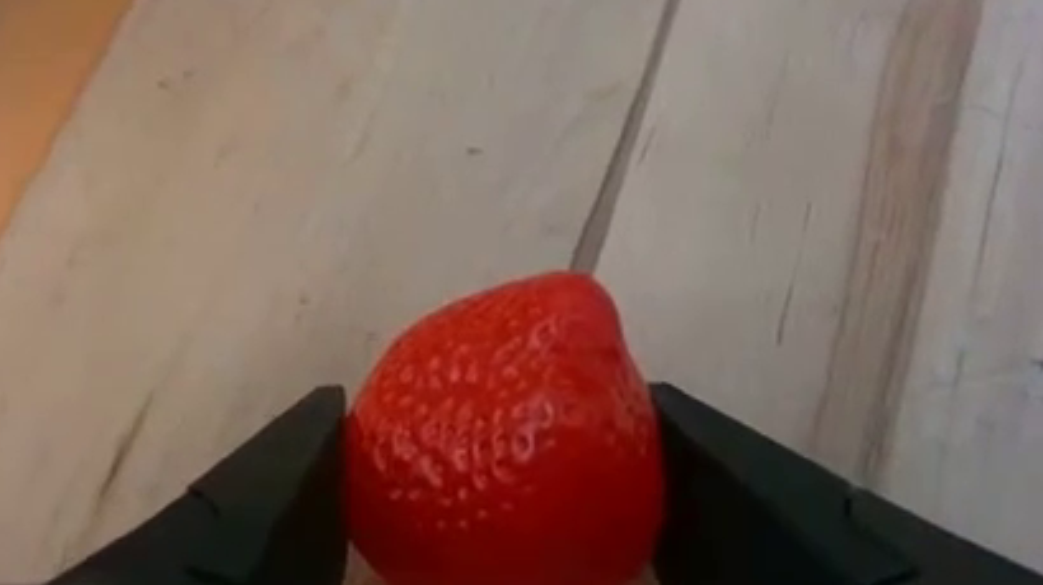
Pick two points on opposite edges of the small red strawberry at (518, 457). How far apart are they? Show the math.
Physical size ~ 3.4 cm
Opposite edges: (347, 518), (652, 410)
Size in pixels = sqrt((652 - 347)**2 + (518 - 410)**2) = 324 px
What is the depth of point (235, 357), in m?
0.122
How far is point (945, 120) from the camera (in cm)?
12.0
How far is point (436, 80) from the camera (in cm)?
13.2
